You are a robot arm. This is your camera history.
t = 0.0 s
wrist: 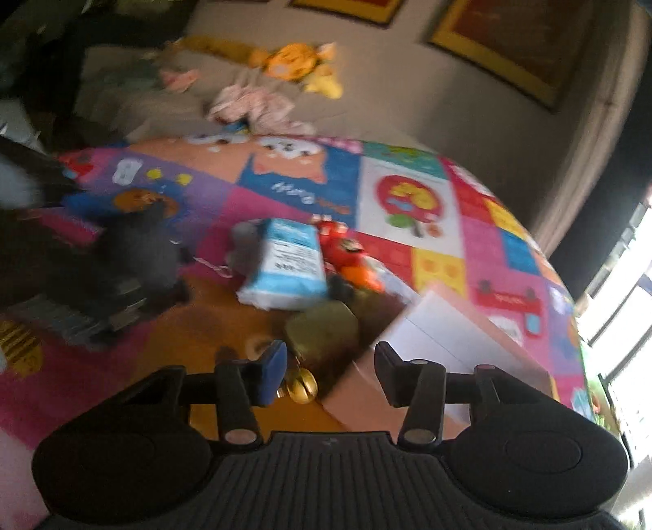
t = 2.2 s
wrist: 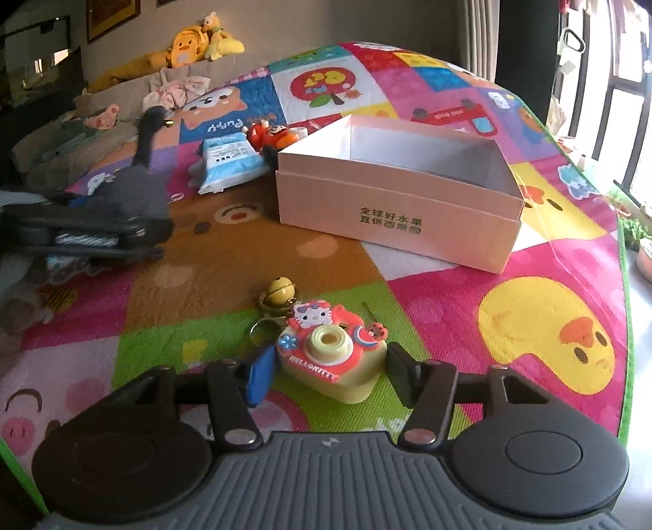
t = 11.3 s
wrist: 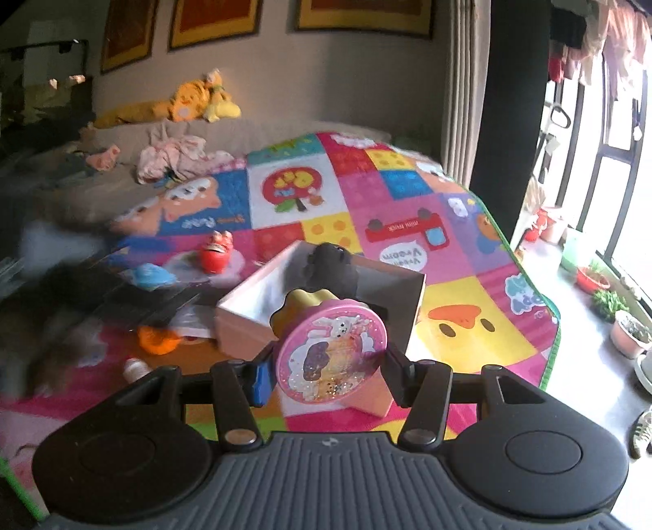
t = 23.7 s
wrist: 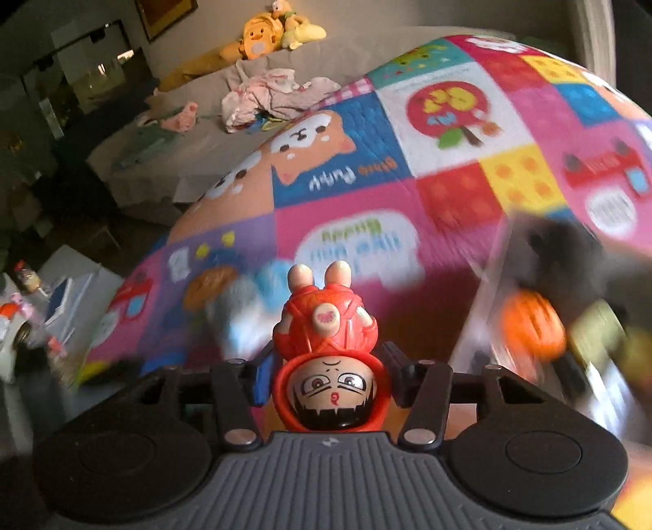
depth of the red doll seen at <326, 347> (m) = 0.111
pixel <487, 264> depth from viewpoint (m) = 0.293
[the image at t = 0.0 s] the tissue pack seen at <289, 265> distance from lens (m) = 0.276
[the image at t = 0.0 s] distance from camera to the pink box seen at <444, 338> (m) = 0.344
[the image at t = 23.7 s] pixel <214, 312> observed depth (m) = 0.298
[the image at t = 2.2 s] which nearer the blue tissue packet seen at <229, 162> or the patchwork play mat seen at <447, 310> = patchwork play mat
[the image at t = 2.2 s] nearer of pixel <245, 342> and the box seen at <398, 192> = pixel <245, 342>
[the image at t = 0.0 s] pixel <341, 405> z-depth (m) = 0.200
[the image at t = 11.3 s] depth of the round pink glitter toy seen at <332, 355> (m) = 0.118
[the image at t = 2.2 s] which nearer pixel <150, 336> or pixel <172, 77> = pixel <150, 336>
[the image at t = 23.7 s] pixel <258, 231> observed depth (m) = 0.403
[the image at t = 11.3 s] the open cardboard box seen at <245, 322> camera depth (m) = 0.292
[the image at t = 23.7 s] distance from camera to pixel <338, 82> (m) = 1.038
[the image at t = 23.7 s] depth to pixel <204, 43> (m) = 1.348
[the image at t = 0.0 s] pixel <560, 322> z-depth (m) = 0.459
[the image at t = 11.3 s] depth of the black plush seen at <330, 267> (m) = 0.386
